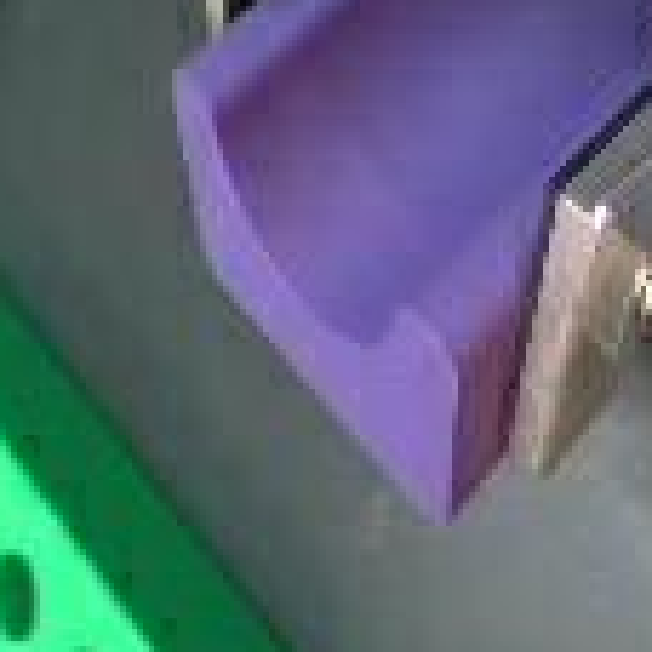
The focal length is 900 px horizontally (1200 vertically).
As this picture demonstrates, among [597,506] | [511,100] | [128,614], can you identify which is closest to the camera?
[511,100]

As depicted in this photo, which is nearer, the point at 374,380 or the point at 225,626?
the point at 374,380

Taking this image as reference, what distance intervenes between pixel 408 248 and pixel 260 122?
0.092 ft

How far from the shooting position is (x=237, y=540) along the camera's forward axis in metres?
0.302

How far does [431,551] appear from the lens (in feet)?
0.859

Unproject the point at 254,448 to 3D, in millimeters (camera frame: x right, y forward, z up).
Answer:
(-24, 299, -31)

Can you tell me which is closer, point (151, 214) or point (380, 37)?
point (380, 37)

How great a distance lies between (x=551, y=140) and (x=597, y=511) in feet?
0.354

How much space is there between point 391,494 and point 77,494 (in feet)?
0.345

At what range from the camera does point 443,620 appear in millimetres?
259

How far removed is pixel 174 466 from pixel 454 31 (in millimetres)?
193

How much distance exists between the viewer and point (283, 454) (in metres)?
0.292

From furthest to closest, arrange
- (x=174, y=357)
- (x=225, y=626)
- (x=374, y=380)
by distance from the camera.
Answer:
(x=174, y=357) > (x=225, y=626) > (x=374, y=380)

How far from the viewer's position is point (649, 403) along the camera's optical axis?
22.9cm

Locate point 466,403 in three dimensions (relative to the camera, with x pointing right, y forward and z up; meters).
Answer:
(0.020, 0.125, -0.008)

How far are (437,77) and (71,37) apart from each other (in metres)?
0.233

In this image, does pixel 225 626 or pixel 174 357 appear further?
pixel 174 357

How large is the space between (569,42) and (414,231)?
1.65 inches

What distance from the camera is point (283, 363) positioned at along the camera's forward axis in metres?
0.294

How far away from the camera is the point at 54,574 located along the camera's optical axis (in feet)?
0.913

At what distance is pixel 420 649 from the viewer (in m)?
0.262

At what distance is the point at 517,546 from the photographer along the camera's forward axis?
24.7cm

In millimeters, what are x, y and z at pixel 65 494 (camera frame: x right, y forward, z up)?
(-85, 291, -41)
